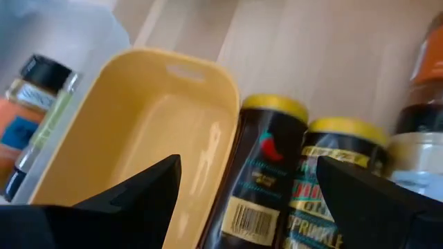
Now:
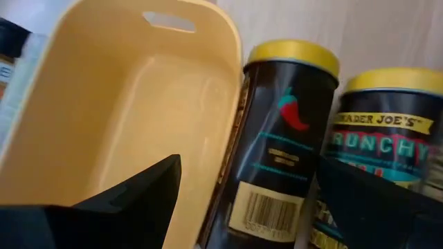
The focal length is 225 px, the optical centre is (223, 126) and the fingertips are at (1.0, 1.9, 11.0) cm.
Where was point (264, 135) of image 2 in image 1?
[250, 162]
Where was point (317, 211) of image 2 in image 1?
[290, 224]
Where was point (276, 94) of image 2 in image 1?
[259, 132]
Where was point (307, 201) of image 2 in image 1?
[282, 214]
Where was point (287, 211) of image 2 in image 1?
[264, 221]
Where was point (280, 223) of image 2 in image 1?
[259, 229]
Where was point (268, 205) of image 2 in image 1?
[251, 215]
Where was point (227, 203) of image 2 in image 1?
[220, 212]
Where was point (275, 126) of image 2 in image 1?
[258, 156]
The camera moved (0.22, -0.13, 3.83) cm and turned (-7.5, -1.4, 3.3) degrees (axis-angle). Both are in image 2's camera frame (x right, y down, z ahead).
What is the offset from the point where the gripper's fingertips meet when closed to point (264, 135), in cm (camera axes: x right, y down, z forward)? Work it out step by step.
Match in image 1: (250, 162)
Lens distortion: small
Corrected for the turn = (250, 162) rotated by (7.5, 1.4, -3.3) degrees = (256, 131)
Shift in x = 256 - 264 = -8 px, too small to triangulate
Estimated depth ~ 10.2 cm
Right of the camera = (x - centre x) * depth / focal length = (264 - 223) * 10.2 / 225 = 1.9 cm
Down from the camera = (y - centre y) * depth / focal length = (135 - 126) * 10.2 / 225 = 0.4 cm
From the fingertips = (right, down, depth) - fingertips = (1.9, 0.4, 10.2) - (1.0, 1.9, 11.0) = (0.9, -1.5, -0.8) cm
If I closed now, would that point be between the fingertips? maybe
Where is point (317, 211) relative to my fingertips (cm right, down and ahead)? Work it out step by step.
Match in image 1: (290, 224)
Lens distortion: small
Corrected for the turn = (290, 224) rotated by (7.5, 1.4, -3.3) degrees = (297, 187)
Shift in y = 187 - 211 = -24 px
Pixels from centre = 187 - 126 = 61 px
Depth = (focal length * move down - pixels from centre * move ahead) / shift = (225 * (-0.13) - 61 * 3.83) / (-24) = (-29.25 - 233.63) / (-24) = -262.88 / (-24) = 11.0 cm
Right of the camera = (x - centre x) * depth / focal length = (317 - 223) * 11.0 / 225 = 4.6 cm
Down from the camera = (y - centre y) * depth / focal length = (211 - 126) * 11.0 / 225 = 4.2 cm
From the fingertips = (right, down, depth) - fingertips = (4.6, 4.2, 11.0) - (1.0, 1.9, 11.0) = (3.6, 2.3, 0.0) cm
If I closed now, would that point be between the fingertips? no
